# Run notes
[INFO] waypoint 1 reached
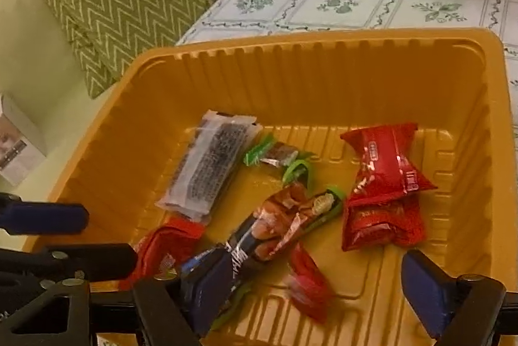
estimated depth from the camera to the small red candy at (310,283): 213mm.
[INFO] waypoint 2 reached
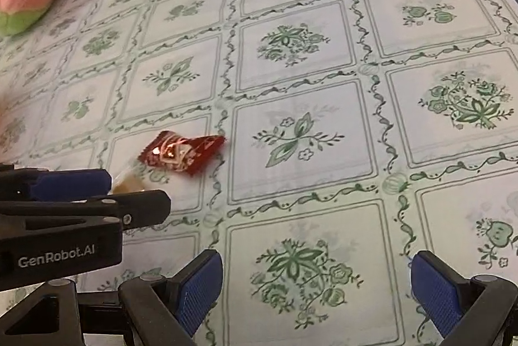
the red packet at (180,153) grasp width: 22mm.
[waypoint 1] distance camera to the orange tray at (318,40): 260mm.
